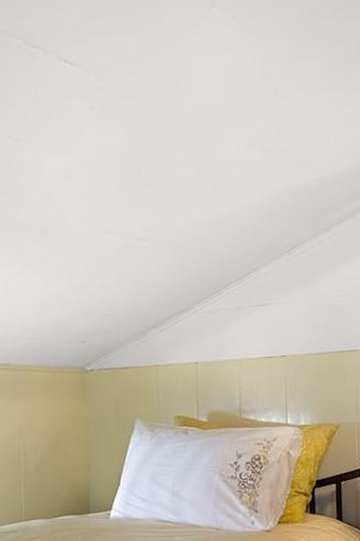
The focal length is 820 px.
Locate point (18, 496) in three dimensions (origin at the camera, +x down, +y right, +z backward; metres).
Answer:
(1.02, -0.73, -3.59)

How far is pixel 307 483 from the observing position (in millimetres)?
2989

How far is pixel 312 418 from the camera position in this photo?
3.30 m

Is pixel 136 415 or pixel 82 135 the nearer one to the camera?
pixel 82 135

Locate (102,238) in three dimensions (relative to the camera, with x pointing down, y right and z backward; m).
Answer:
(-0.10, -0.25, -2.69)

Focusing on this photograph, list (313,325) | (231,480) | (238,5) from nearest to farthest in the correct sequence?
(238,5), (231,480), (313,325)

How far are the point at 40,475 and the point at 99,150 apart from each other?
2003mm

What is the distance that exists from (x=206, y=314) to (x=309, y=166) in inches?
44.6

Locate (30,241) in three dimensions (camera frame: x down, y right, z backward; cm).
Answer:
(-9, -46, -255)

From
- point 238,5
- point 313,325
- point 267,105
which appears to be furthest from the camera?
point 313,325

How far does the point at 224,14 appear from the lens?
188 centimetres

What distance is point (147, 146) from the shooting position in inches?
89.9

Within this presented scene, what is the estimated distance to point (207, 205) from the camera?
2687 millimetres

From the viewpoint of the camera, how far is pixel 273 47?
2035 millimetres

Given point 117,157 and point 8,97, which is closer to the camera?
point 8,97

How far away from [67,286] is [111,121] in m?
0.96

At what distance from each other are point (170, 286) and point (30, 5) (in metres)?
1.72

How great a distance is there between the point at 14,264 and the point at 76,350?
1140mm

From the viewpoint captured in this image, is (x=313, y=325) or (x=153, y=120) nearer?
(x=153, y=120)

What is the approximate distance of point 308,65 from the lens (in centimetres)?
213

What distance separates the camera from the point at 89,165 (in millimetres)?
2275

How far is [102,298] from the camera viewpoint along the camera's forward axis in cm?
319

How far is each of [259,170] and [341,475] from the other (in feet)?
4.02
